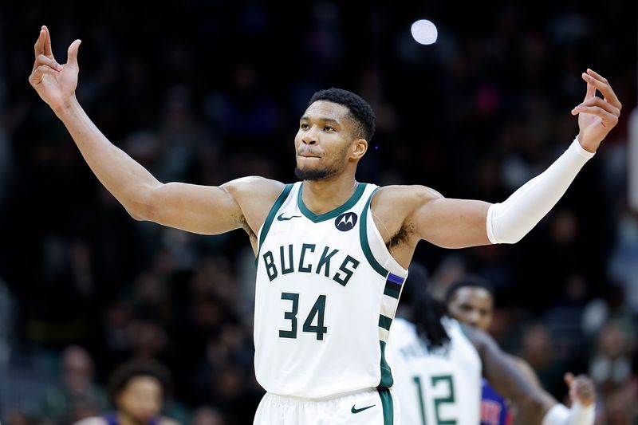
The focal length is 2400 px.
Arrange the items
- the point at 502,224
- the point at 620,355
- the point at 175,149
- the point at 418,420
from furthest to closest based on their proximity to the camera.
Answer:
1. the point at 175,149
2. the point at 620,355
3. the point at 418,420
4. the point at 502,224

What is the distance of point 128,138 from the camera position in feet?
92.1

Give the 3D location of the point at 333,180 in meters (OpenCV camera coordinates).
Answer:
(0.07, -0.15, 11.16)

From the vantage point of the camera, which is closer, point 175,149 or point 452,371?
point 452,371

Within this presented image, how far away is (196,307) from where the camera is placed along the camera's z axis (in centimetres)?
2516

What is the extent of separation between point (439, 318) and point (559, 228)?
10.1m

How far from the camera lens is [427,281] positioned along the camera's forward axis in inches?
596

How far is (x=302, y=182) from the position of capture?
37.8ft

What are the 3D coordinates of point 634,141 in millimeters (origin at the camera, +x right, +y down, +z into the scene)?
(2452, -552, 18641)

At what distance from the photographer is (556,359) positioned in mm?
22984

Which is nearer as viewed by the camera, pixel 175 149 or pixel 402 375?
pixel 402 375

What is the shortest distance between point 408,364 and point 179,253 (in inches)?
479

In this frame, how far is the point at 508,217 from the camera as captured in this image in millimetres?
10328

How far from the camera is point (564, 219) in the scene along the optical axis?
24.6 meters

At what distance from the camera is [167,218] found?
449 inches

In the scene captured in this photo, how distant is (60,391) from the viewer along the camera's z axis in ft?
76.9

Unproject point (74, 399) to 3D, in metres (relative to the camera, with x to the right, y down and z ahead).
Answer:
(-2.30, 1.76, 22.52)

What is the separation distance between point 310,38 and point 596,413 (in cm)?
937

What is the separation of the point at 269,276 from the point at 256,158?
54.7 feet

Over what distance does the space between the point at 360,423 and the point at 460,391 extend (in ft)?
12.8

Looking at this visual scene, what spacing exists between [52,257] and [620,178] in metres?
6.30

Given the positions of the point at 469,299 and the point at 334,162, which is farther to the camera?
the point at 469,299

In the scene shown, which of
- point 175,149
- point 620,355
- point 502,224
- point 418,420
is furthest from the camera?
point 175,149
